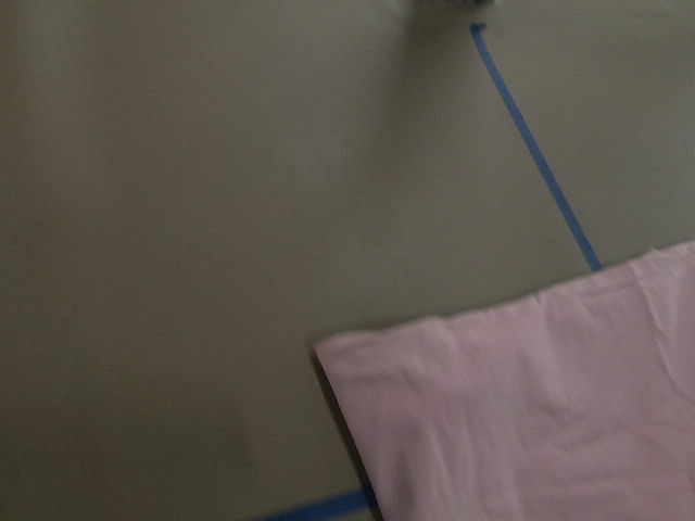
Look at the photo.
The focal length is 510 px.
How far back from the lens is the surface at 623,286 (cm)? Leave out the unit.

34.4

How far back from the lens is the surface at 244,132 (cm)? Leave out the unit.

34.4

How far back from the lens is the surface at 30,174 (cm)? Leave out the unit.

29.7

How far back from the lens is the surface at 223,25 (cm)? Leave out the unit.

39.1

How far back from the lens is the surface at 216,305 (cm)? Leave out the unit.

28.1

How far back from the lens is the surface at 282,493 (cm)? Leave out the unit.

24.2

